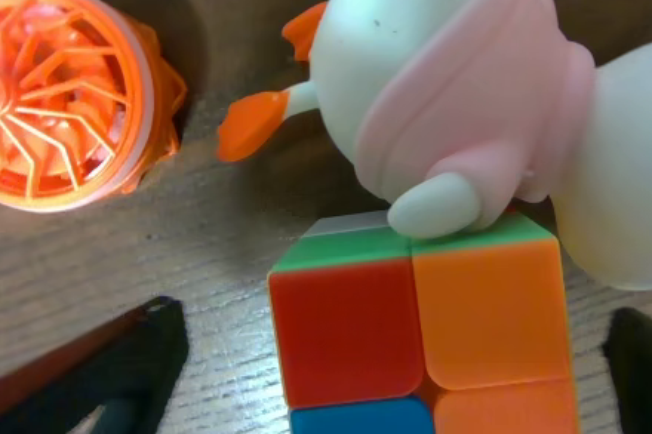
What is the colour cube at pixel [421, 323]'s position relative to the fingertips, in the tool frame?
0.5 centimeters to the right, 1.4 centimeters up and 1.0 centimeters back
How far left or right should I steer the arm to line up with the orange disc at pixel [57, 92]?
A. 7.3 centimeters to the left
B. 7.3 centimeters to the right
A
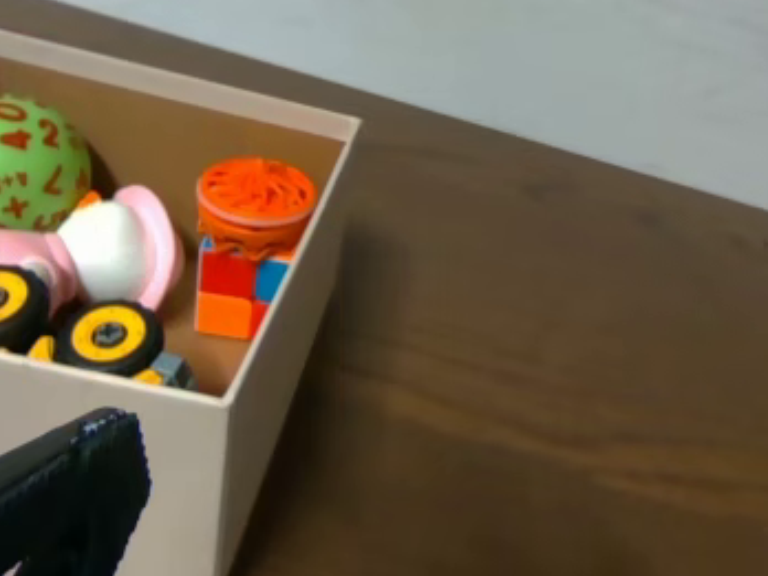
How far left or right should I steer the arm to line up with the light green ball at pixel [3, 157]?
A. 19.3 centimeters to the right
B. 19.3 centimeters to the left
B
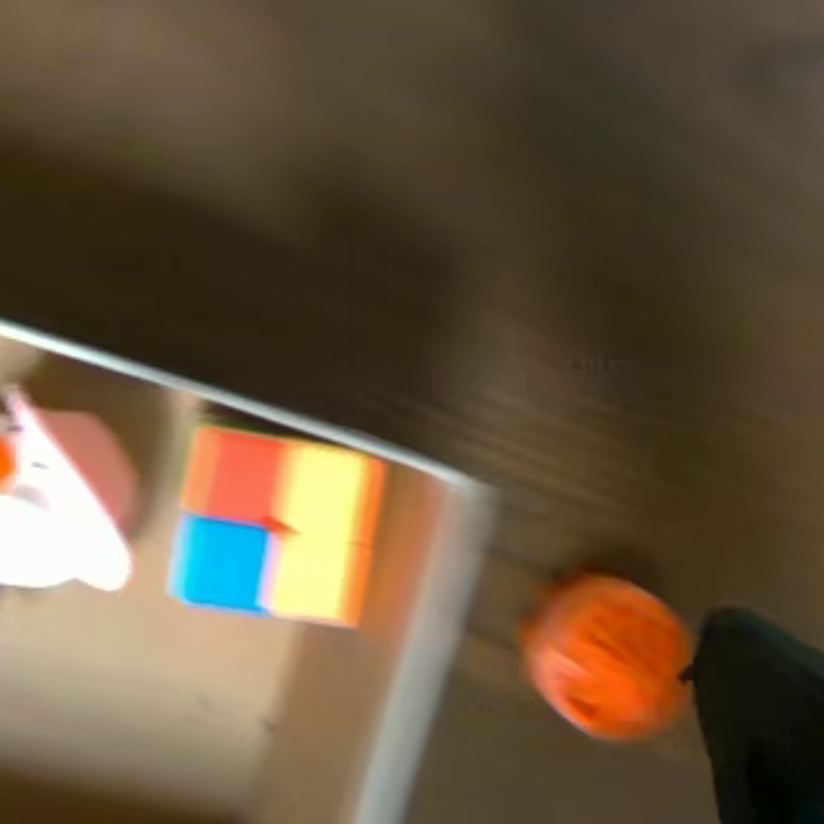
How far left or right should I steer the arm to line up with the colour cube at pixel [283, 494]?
0.4 centimeters to the left
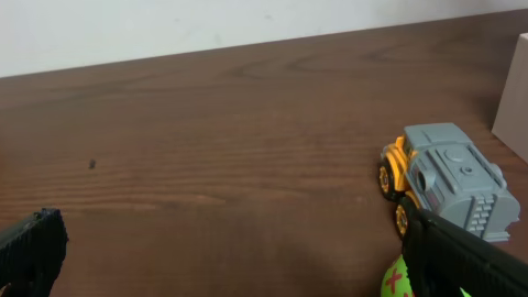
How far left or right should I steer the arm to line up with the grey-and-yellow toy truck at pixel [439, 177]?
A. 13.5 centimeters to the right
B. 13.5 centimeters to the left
A
